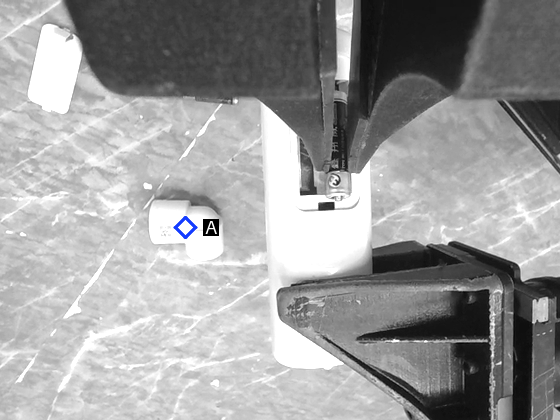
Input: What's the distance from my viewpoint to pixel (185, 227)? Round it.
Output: approximately 31 cm
